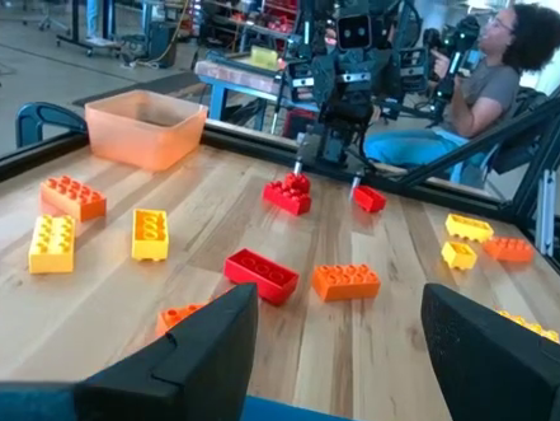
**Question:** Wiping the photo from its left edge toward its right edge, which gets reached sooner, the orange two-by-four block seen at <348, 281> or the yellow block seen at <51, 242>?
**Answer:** The yellow block

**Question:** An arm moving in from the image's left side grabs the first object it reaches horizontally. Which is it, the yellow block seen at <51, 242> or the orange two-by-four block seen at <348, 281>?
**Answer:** The yellow block

